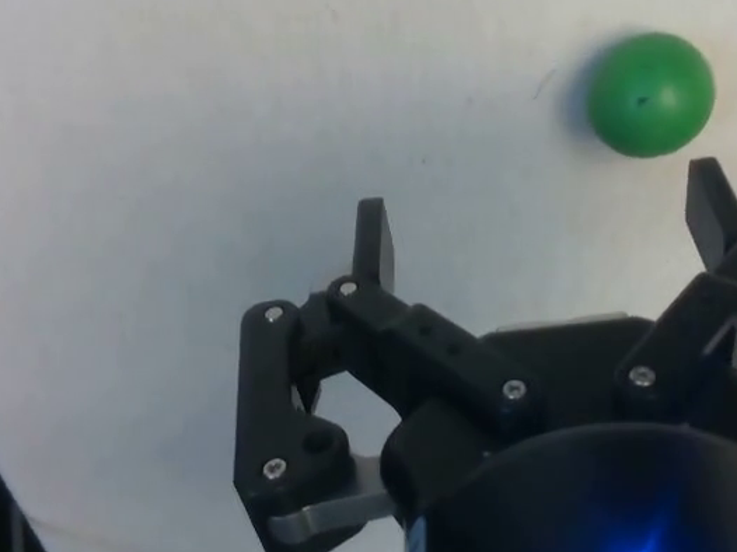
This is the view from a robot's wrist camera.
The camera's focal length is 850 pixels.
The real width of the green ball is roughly 1.8 inches.
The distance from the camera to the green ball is 11.5 inches.
